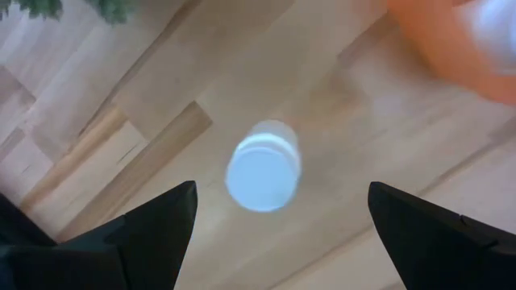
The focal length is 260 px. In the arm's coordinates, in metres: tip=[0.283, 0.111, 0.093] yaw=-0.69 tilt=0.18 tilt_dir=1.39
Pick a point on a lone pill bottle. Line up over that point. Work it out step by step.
Lone pill bottle: at (264, 164)
Where the gripper would land: (284, 177)
Error right in the picture ≈ -0.011 m
Error up in the picture ≈ 0.007 m
Picture right, in the arm's axes = (cos(yaw), sin(yaw)) = (cos(-0.69), sin(-0.69)) = (0.771, -0.637)
Picture up, in the arm's axes = (-sin(yaw), cos(yaw)) = (0.637, 0.771)
Move = error right × picture right + error up × picture up = -0.011 × (0.771, -0.637) + 0.007 × (0.637, 0.771) = (-0.004, 0.012) m
Goal = tip + move = (0.283, 0.111) + (-0.004, 0.012) = (0.279, 0.123) m
Distance to move = √((-0.004)² + 0.012²) = 0.013 m
Lined up before moving (within 0.02 m)? 0.013 < 0.02, so yes
